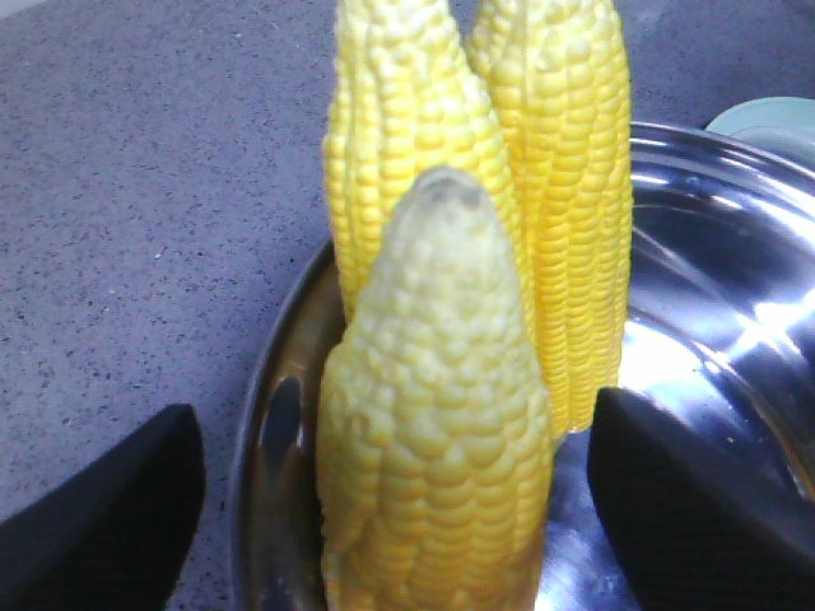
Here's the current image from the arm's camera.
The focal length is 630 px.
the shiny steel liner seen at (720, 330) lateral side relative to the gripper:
right
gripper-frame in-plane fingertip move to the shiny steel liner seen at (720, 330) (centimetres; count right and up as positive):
(13.5, -4.2)
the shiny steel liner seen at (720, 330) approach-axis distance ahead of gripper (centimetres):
12.7
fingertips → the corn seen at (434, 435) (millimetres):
27
